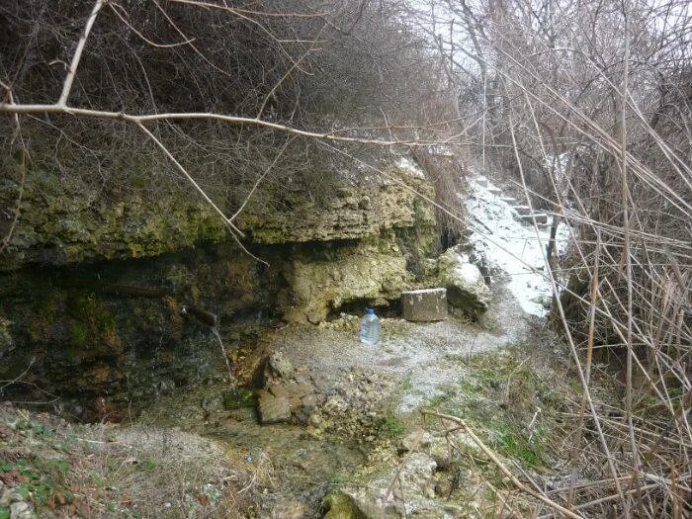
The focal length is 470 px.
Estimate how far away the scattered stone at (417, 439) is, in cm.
357.8
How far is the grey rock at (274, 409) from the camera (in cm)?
412.1
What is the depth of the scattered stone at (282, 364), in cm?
450.4
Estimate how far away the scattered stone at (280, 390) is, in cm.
431.2
